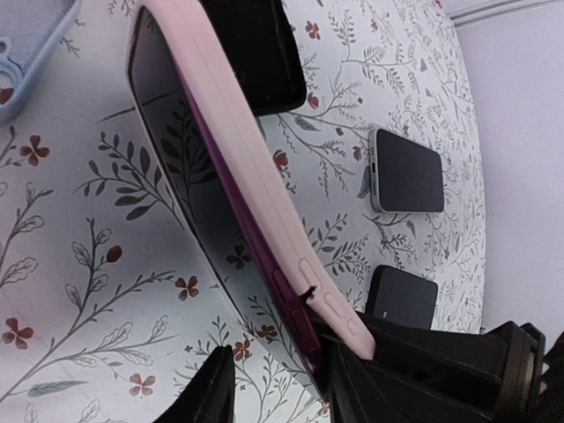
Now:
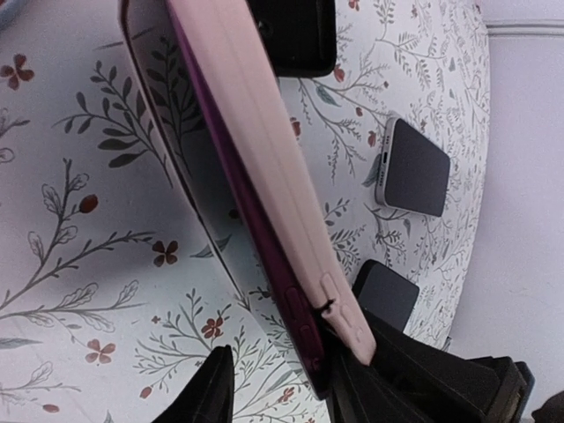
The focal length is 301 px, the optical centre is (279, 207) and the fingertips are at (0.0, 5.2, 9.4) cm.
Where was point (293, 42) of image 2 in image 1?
[265, 83]
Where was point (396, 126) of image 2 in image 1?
[377, 136]
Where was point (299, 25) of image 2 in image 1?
[267, 66]
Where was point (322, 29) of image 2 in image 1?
[288, 65]
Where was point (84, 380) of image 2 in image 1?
[130, 413]
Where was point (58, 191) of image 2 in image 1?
[86, 246]
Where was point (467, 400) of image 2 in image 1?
[477, 369]
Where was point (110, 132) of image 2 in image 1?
[123, 190]
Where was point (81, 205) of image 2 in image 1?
[108, 256]
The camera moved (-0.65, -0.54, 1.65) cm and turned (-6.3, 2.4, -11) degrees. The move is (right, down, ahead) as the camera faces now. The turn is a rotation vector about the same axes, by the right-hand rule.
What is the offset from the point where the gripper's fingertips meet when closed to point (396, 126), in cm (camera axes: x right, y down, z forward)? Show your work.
Same point in image 1: (377, 136)
Lens distortion: too large to triangulate
Estimated depth ≈ 20.9 cm
Right of the camera ≈ 8.8 cm
Down from the camera ≈ -6.1 cm
Offset = (right, down, depth) - fingertips = (8.8, -6.1, 20.9) - (0.0, 5.2, 9.4) = (8.8, -11.3, 11.5) cm
If I closed now, would that point be between the fingertips? no
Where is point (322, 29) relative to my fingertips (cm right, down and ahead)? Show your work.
Same point in image 1: (288, 65)
Lens distortion: too large to triangulate
Estimated depth ≈ 14.5 cm
Right of the camera ≈ 2.4 cm
Down from the camera ≈ -9.8 cm
Offset = (right, down, depth) - fingertips = (2.4, -9.8, 14.5) - (0.0, 5.2, 9.4) = (2.4, -15.0, 5.1) cm
If I closed now, would that point be between the fingertips? no
